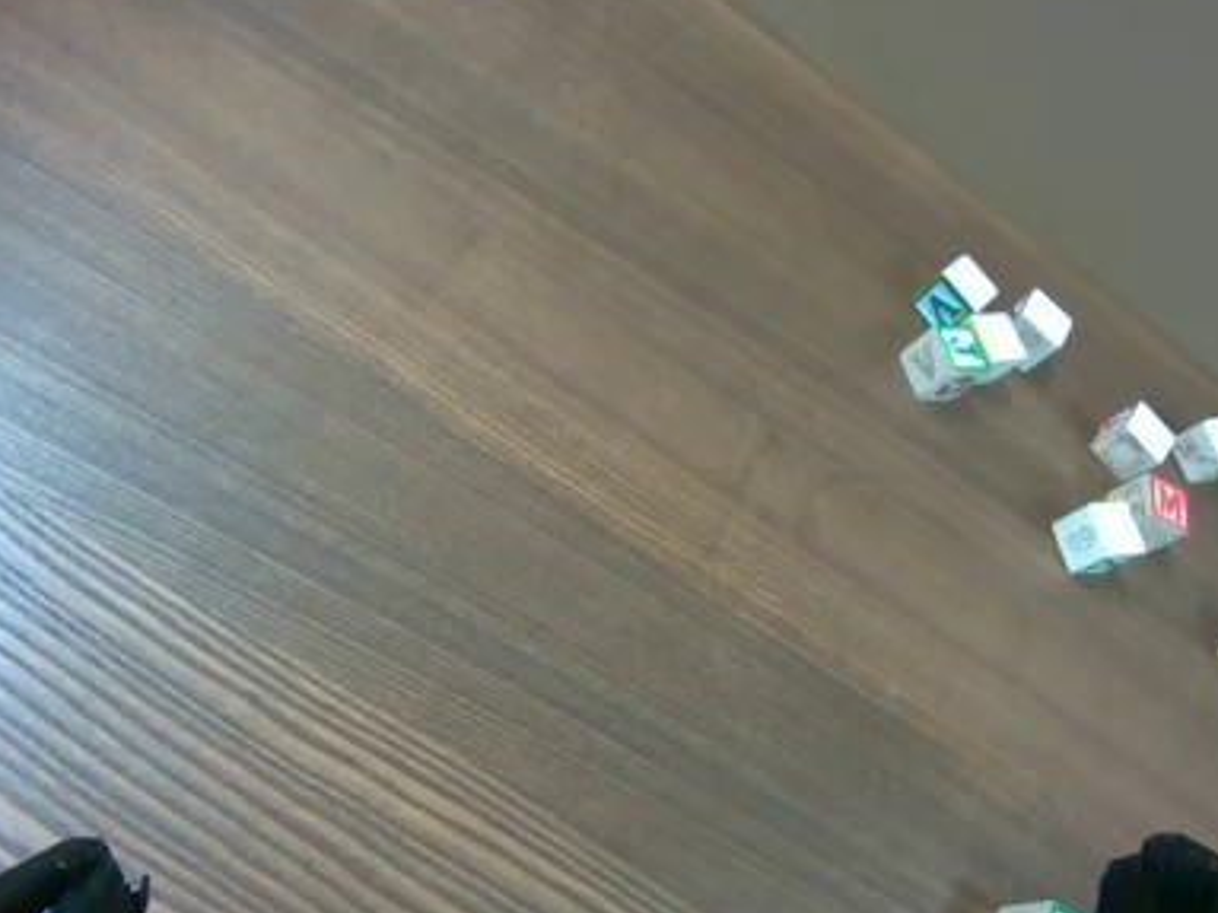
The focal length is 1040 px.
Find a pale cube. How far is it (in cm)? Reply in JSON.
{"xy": [1098, 539], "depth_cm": 53.6}
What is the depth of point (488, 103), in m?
0.51
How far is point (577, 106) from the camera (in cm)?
53.4
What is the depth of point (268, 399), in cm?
39.1
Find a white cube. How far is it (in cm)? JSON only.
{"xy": [1133, 437], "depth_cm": 58.6}
